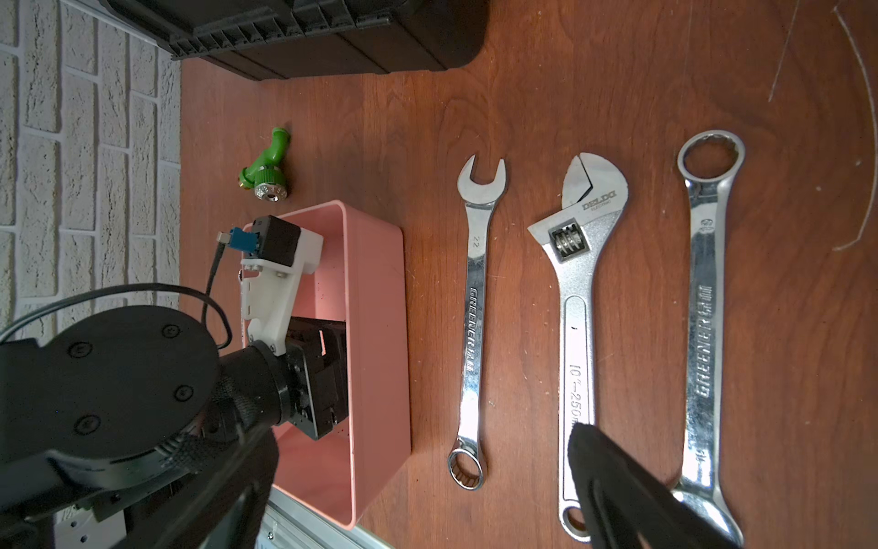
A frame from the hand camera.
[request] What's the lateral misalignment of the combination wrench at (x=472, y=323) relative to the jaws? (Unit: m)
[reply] 0.034 meters right.
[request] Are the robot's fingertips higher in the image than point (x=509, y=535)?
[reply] Yes.
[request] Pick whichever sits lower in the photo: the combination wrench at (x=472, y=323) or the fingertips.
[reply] The fingertips.
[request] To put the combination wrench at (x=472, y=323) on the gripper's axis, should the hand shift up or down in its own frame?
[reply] Down.
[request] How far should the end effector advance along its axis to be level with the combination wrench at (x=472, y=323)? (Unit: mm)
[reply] 149 millimeters.
